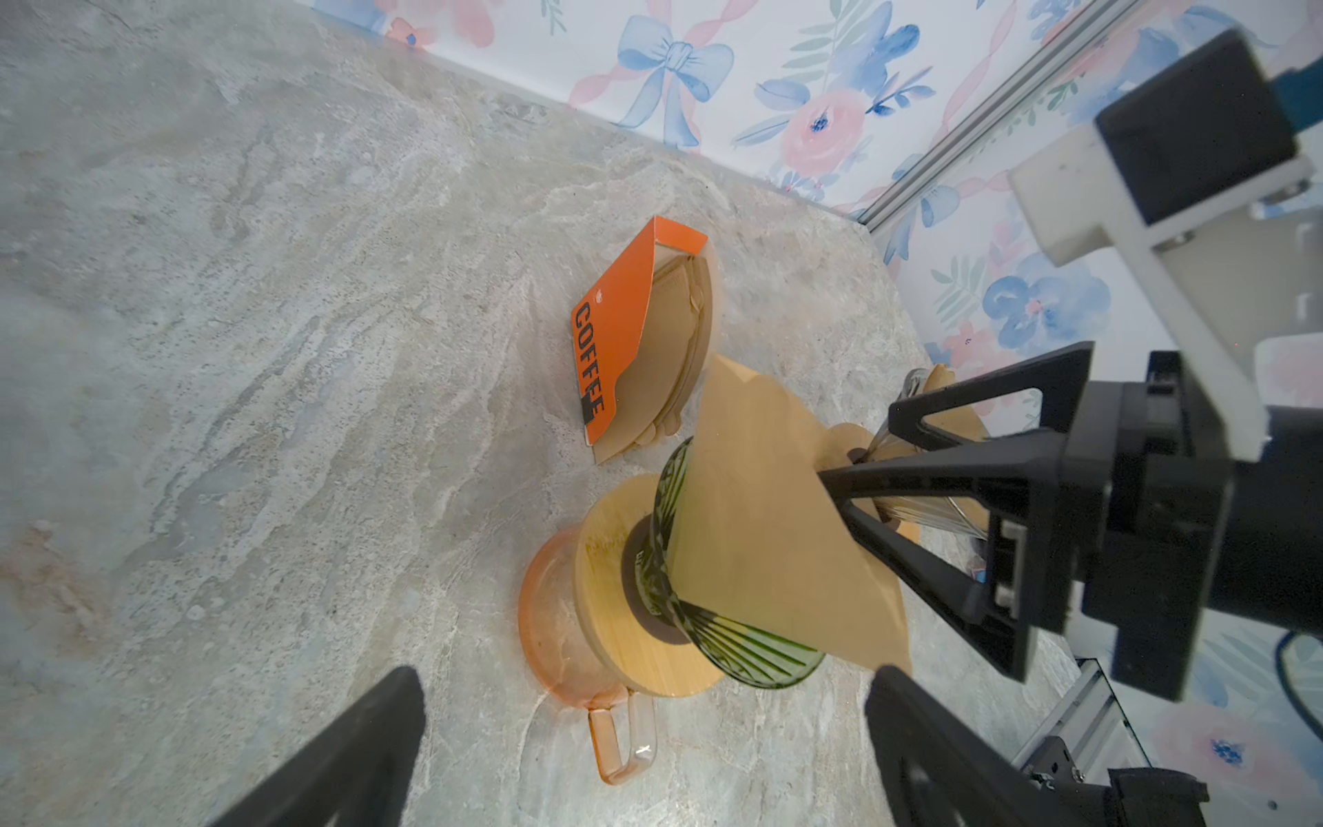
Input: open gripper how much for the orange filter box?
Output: Maybe 4.4 inches.
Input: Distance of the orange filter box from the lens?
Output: Somewhere near 11.8 inches.
